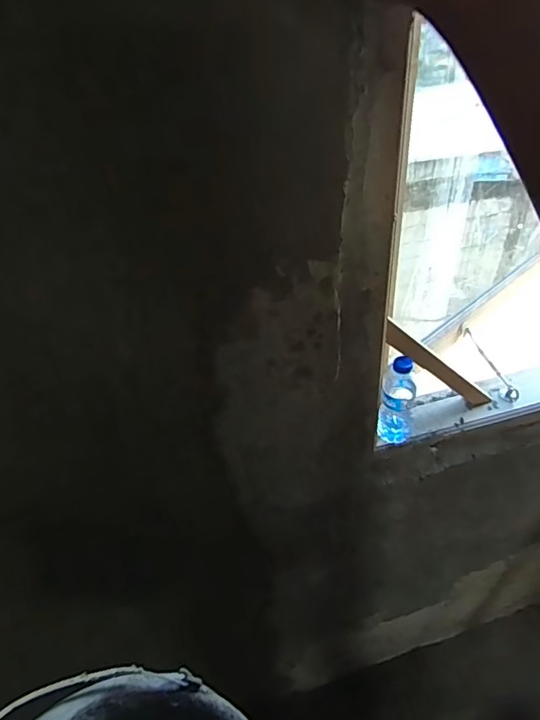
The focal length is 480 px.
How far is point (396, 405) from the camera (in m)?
0.794
